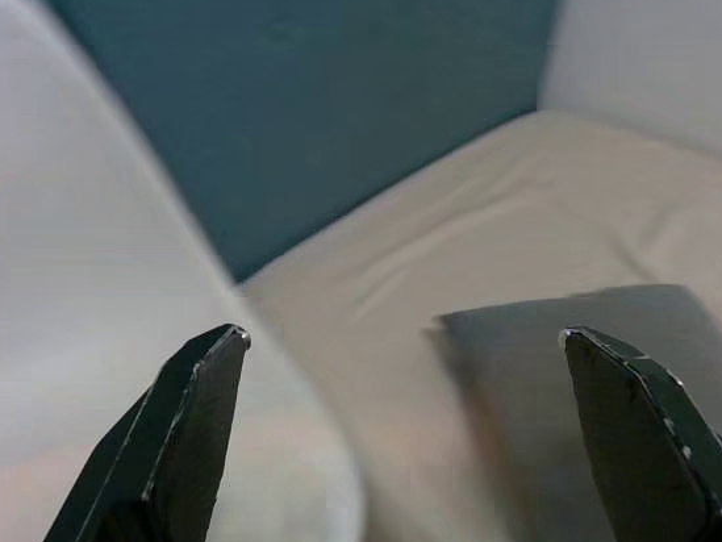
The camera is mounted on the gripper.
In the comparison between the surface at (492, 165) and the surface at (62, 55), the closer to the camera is the surface at (62, 55).
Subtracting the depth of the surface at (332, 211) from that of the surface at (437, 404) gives -25.6cm.
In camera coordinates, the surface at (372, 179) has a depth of 83.2cm.
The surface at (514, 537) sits 45.1cm from the camera.
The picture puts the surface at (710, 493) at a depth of 6.5cm.
